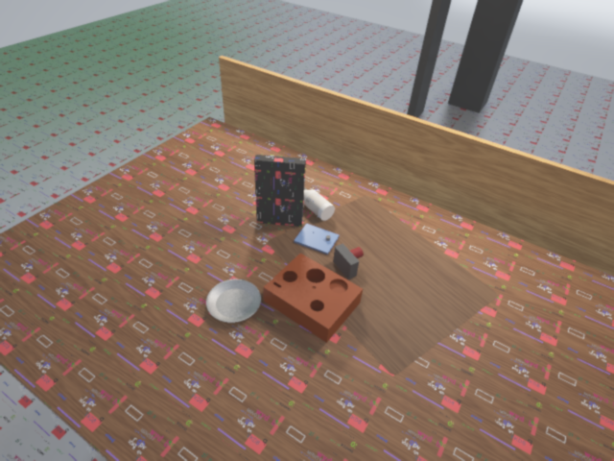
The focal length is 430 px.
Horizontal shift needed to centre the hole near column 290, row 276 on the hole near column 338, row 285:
13cm
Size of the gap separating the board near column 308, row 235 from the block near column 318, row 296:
8cm
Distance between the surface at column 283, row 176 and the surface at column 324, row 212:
20cm
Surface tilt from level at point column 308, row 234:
0°
